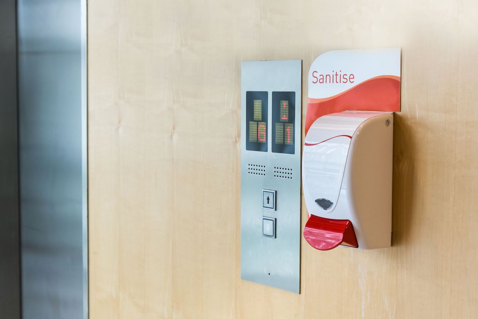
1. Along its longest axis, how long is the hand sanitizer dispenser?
0.21 m
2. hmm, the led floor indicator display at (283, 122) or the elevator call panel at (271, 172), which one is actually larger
the elevator call panel
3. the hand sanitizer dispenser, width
0.14 m
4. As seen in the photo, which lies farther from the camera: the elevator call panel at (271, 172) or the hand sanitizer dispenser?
the elevator call panel
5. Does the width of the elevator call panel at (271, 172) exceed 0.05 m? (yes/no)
yes
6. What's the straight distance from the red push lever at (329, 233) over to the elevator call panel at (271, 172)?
0.22 m
